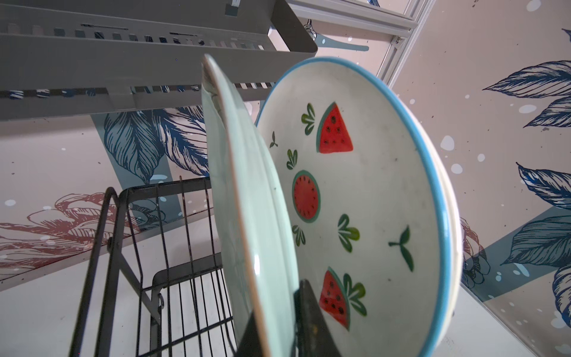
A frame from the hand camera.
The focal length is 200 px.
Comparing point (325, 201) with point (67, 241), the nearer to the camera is point (325, 201).
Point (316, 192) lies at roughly 15.6 centimeters from the camera.
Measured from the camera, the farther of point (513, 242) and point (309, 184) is point (513, 242).
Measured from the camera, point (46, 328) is 29.7 centimeters away.
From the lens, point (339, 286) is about 13.8 centimeters away.
